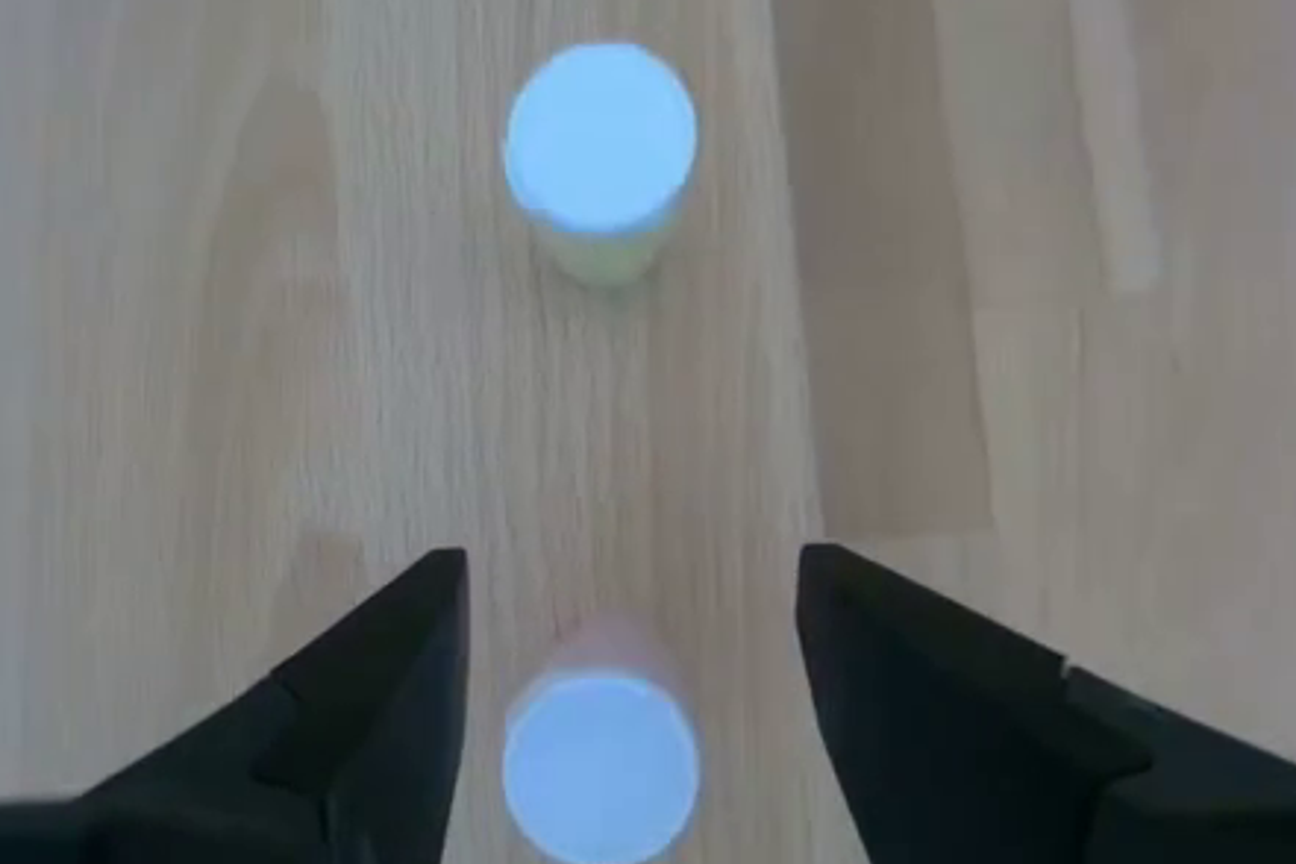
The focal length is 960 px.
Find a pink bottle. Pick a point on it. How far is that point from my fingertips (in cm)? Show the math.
Where the fingertips would meet: pixel (645, 585), depth ~ 10.9 cm
Pink bottle: pixel (600, 765), depth ~ 12.8 cm
Forward = object depth - fingertip depth = 12.8 - 10.9 = 1.9 cm
Right of the fingertips ~ -0.4 cm
Down from the fingertips ~ 2.7 cm
Straight-line distance = sqrt(forward**2 + right**2 + down**2) = sqrt(1.9**2 + (-0.4)**2 + 2.7**2) = 3.3 cm
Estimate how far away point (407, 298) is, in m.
0.20
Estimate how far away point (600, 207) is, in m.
0.13
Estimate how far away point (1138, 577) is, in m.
0.23
